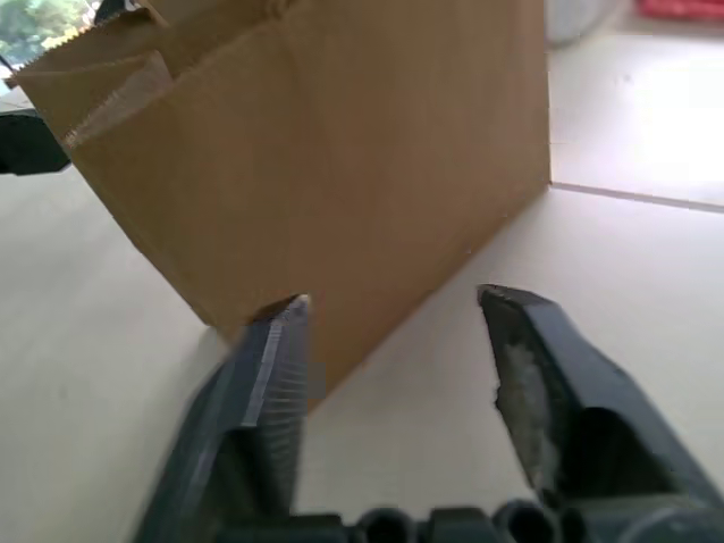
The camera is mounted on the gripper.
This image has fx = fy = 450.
Is point <179, 150> in excess of 3.8 inches from the lens?
Yes
Is the separation between point <594, 202> and the camera under 20 inches?
Yes
What is the distance between the camera and point <658, 115> in inches? Tell me briefly.
About 11.2 inches from the camera.
What's the camera's distance to point <411, 109> in inches? Tell me briefly.
6.4 inches from the camera.
What depth does the camera see point <407, 249> at in inches? Tell me briefly.
Depth: 7.9 inches.
